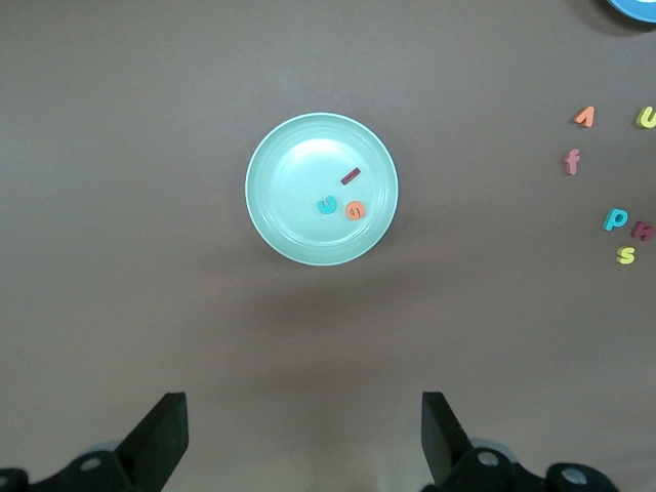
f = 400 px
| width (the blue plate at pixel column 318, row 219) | 19.7 cm. |
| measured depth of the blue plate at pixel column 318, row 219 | 54.4 cm. |
